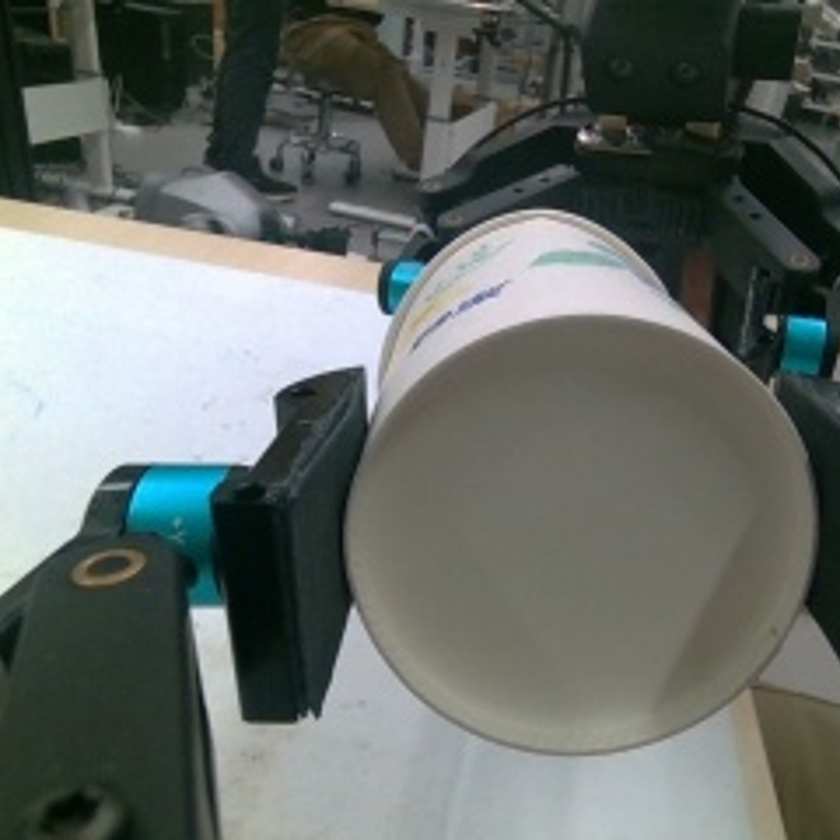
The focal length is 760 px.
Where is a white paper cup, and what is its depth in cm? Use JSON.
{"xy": [579, 509], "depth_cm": 8.7}
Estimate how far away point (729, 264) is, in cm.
21.0
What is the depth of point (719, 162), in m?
0.216
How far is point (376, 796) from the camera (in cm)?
21.1
